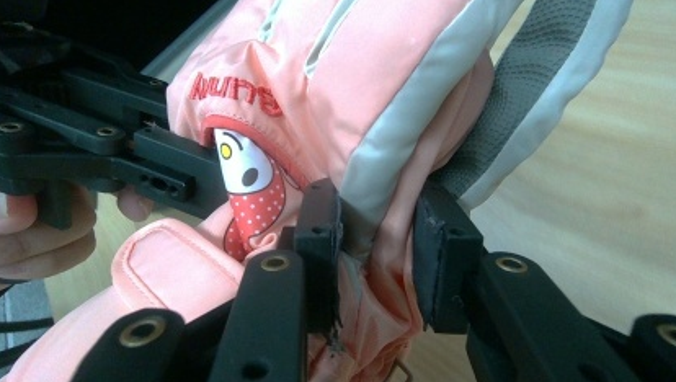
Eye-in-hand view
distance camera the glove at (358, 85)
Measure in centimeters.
Close to 8.1 cm.
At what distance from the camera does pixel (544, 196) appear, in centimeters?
Roughly 22.9 cm.
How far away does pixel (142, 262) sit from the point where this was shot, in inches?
That's 3.4 in.
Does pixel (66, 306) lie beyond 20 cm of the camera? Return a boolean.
true
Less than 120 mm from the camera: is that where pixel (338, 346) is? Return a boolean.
true
